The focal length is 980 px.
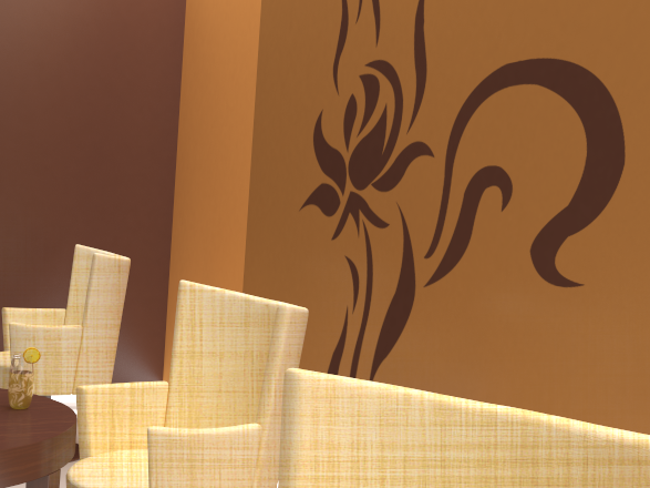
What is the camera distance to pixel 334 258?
3.84 m

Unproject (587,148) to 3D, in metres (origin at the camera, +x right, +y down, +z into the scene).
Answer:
(0.65, -0.24, 2.44)

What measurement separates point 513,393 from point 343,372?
1.13 meters

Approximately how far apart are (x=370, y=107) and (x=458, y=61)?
0.63 metres

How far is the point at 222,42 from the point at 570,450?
4.27 metres

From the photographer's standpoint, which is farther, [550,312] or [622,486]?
[550,312]

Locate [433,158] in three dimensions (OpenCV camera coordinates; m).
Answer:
(0.35, -0.27, 3.16)

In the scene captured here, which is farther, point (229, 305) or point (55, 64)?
point (55, 64)

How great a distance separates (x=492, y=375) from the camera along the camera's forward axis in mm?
2778

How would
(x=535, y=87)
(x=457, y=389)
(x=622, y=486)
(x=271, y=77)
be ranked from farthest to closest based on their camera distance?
(x=271, y=77) → (x=457, y=389) → (x=535, y=87) → (x=622, y=486)

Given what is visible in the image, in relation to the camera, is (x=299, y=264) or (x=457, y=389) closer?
(x=457, y=389)

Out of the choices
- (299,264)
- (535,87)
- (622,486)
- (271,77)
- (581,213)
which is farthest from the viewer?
(271,77)

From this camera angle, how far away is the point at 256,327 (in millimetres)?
3190

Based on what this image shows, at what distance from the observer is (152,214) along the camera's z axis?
6.22 meters

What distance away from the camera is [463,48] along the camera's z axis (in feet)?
9.90

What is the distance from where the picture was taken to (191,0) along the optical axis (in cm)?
611

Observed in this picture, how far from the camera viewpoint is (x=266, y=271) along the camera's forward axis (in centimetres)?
458

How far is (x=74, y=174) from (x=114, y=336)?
1623 millimetres

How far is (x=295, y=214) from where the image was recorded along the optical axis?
4.27 meters

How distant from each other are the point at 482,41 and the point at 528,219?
60 centimetres

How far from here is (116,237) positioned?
614cm

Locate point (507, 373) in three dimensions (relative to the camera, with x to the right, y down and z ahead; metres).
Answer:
(0.50, 0.35, 2.71)

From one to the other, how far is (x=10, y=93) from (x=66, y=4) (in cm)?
64
